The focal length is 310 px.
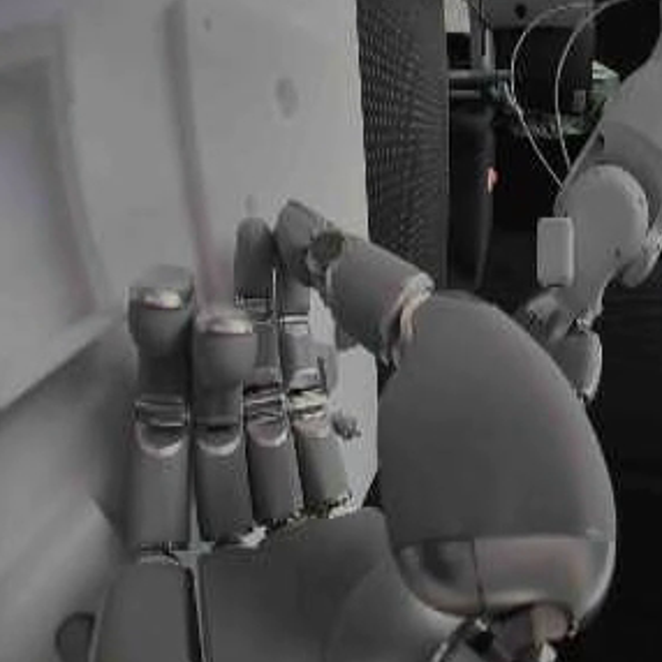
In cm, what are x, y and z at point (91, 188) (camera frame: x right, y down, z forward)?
(-7.2, -3.4, 7.4)

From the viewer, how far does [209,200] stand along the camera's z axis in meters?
0.111

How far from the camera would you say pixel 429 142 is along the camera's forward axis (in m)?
0.406

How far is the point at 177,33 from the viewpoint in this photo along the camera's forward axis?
0.084 meters

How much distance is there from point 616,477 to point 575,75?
100.0 centimetres

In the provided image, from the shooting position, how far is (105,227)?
0.264 feet

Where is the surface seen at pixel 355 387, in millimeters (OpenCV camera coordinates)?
(20, 38, 258)

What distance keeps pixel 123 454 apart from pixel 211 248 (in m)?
0.070

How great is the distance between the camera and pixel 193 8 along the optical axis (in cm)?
8.6

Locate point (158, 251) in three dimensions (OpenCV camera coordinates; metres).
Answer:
(-0.060, -0.022, 0.099)

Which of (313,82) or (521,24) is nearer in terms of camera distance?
(313,82)

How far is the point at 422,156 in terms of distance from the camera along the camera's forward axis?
0.384 m

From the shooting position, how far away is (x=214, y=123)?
106 millimetres

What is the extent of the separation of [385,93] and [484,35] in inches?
35.68

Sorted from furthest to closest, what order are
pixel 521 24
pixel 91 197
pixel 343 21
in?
pixel 521 24 → pixel 343 21 → pixel 91 197

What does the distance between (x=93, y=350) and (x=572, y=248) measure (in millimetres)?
301

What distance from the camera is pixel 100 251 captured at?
0.263 ft

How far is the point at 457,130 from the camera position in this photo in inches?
42.12

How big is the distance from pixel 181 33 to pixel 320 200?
0.350 ft

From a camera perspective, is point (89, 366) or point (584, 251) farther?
point (584, 251)

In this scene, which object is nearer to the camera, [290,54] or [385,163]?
[290,54]

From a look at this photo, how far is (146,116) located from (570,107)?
1228 mm

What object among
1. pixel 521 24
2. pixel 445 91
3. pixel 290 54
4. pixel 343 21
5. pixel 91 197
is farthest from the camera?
pixel 521 24
